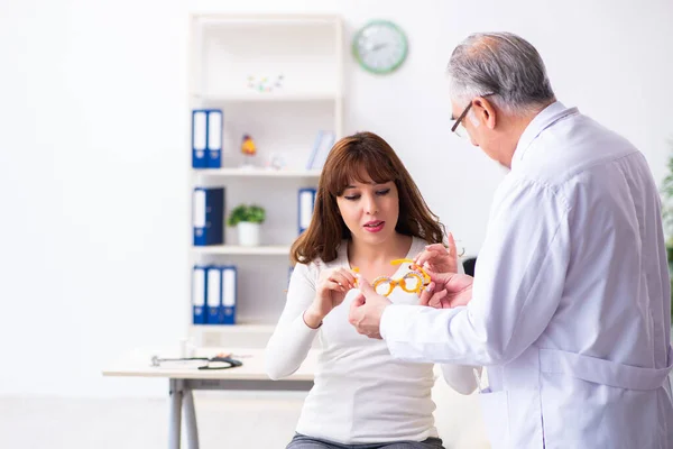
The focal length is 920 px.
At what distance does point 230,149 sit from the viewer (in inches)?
195

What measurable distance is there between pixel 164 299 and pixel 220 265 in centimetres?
52

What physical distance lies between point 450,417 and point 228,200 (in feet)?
8.54

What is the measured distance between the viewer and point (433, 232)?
8.09 feet

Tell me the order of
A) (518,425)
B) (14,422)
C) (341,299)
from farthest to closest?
1. (14,422)
2. (341,299)
3. (518,425)

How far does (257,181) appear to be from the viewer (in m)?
4.95

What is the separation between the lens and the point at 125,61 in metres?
4.99

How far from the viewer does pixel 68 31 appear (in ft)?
16.4

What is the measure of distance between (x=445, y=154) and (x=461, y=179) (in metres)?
0.15

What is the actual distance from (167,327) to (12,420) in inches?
36.3

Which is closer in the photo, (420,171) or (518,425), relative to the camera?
(518,425)

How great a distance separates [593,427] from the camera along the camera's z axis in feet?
5.07

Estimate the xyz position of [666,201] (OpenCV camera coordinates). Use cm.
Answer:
(172, -12, 479)

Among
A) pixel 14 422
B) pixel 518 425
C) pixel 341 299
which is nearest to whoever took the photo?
pixel 518 425

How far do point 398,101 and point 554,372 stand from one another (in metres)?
3.42

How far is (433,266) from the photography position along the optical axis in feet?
7.13

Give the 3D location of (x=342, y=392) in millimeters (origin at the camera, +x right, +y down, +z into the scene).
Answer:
(15, 408, 2232)

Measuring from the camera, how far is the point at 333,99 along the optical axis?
15.4 ft

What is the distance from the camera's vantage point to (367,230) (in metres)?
2.36

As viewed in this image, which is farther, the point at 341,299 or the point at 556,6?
the point at 556,6

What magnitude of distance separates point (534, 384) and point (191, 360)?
1.63 meters

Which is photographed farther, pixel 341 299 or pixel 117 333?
pixel 117 333

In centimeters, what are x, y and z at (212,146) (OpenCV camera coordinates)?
(-63, -40, 466)
